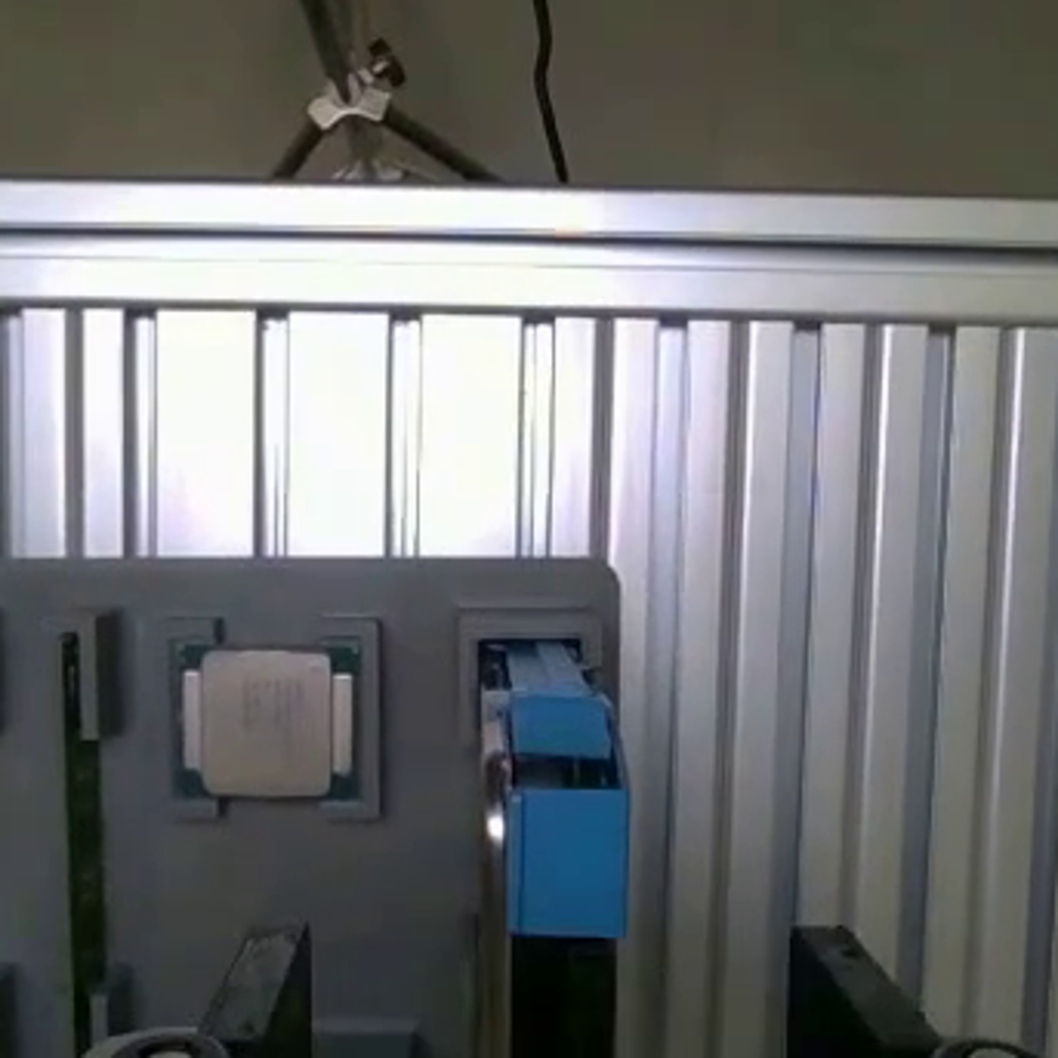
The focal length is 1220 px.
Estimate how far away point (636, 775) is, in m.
0.369
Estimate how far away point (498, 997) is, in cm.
22.5
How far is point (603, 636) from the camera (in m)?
0.360
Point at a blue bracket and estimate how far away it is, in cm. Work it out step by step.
Position in the image: (569, 775)
Edge pixels: (511, 790), (625, 788)
Apparent size = sqrt((625 - 511)^2 + (790 - 788)^2) = 114 px
True size: about 2.0 cm
Depth = focal length * true size / apparent size = 1220 * 2.0 / 114 = 21.4 cm
